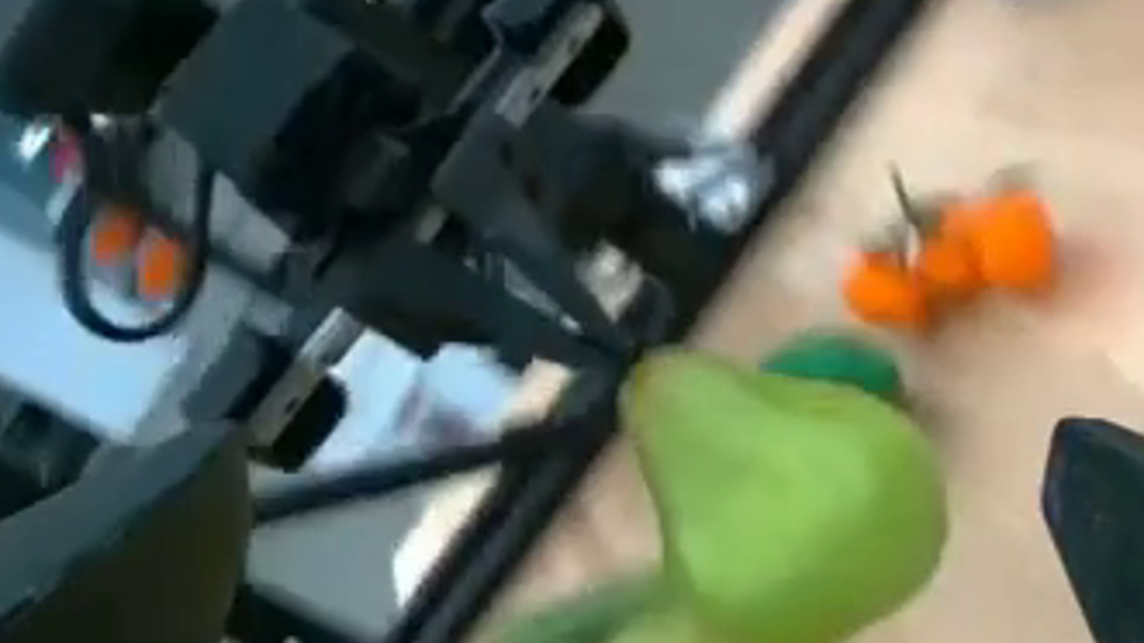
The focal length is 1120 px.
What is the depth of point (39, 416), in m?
5.428
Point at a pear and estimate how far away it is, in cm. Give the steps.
Position in the image: (789, 468)
Edge pixels: (759, 369), (839, 641)
Span in pixels = √((839 − 759)² + (641 − 369)²) = 284 px
Physical span ≈ 7.0 cm
Depth = focal length × physical span ÷ span in pixels = 1120 × 7.0 ÷ 284 = 27.6 cm
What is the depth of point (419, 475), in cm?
72.9
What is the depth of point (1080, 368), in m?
0.467
